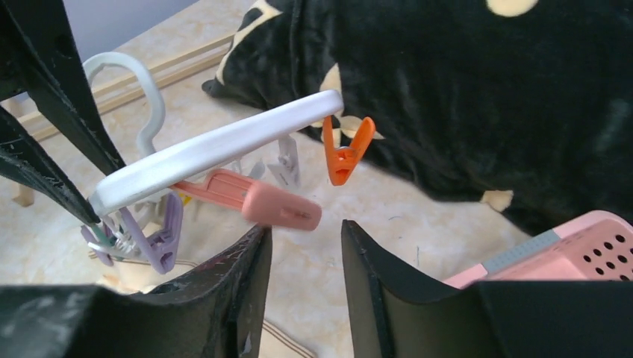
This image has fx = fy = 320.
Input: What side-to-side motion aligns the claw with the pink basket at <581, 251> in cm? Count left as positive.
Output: -27.7
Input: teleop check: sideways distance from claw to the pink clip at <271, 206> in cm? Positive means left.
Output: 1.4
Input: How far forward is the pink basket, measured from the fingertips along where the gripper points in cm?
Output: 7.6
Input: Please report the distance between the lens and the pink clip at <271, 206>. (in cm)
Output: 13.1
